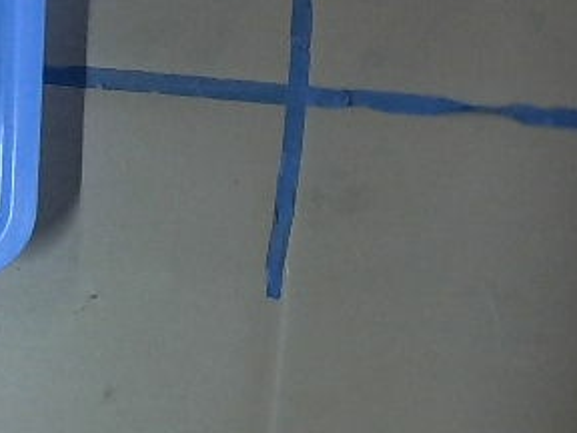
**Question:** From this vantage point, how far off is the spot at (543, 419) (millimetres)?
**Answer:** 486 millimetres

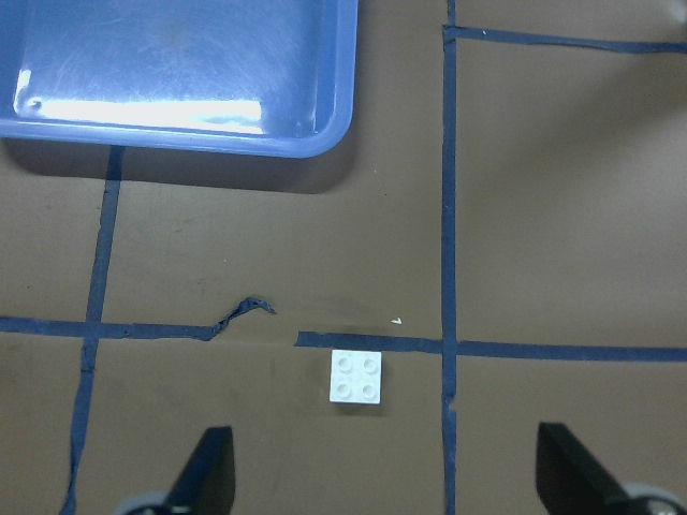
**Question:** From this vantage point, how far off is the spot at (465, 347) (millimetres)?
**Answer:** 340 millimetres

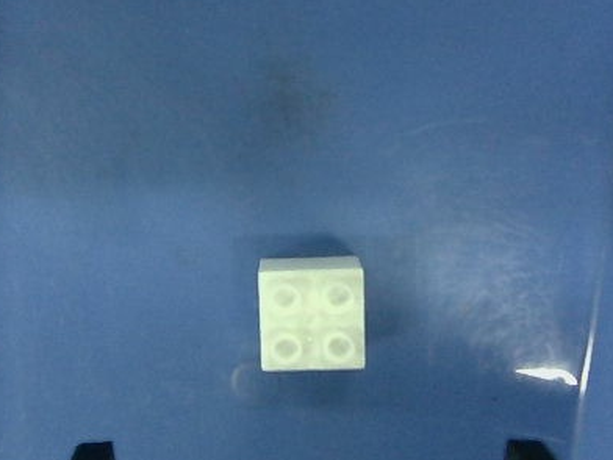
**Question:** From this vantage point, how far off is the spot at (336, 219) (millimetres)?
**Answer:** 253 millimetres

